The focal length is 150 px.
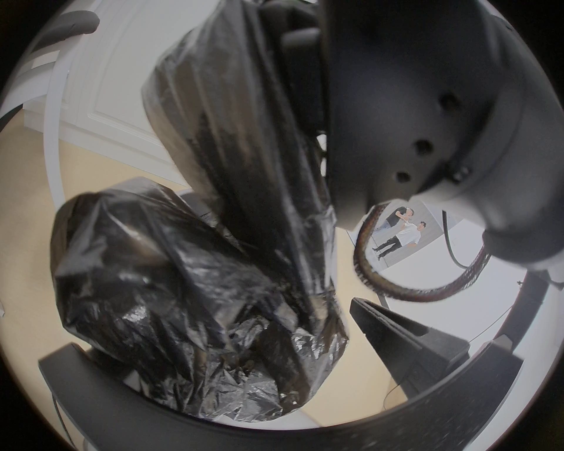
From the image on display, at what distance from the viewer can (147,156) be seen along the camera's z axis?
36.6 cm
